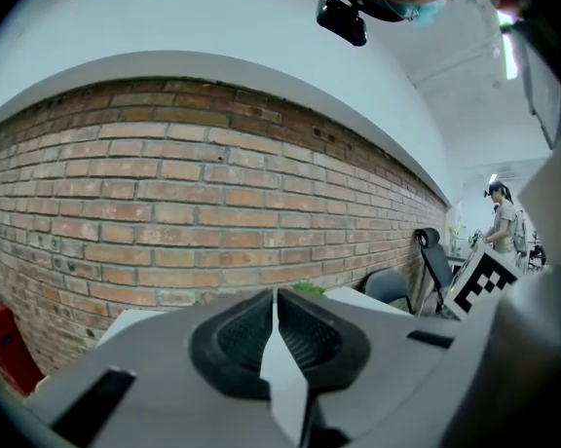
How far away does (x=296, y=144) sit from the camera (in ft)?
1.535

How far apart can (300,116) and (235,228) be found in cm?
46.5

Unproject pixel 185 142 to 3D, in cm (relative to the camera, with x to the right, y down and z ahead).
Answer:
(-25.9, -22.3, 32.6)

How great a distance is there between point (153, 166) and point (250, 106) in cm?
34.7

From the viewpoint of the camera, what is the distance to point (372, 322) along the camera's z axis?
5.6cm

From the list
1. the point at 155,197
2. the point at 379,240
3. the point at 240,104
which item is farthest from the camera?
the point at 379,240

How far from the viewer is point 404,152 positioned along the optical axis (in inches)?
24.32

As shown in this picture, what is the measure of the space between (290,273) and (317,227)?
0.181 metres

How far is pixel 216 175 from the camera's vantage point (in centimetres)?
36.8

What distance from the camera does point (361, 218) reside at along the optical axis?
24.43 inches

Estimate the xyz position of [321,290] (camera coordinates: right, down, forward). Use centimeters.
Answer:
(11.8, 19.0, 39.4)

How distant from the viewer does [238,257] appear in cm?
40.0

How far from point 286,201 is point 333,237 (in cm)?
23.7

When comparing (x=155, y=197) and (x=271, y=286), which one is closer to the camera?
(x=155, y=197)

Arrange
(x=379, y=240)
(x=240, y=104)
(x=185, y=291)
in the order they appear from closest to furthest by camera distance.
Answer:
(x=185, y=291) < (x=240, y=104) < (x=379, y=240)

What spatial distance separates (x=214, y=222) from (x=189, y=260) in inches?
4.84

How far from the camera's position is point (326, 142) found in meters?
0.524

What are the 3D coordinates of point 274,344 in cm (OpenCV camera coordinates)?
(-1.1, 26.7, 27.5)

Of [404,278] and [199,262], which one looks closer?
[199,262]

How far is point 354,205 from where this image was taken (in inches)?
23.40

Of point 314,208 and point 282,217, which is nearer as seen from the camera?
point 282,217

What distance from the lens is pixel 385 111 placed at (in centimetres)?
52.0

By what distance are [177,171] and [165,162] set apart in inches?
1.84
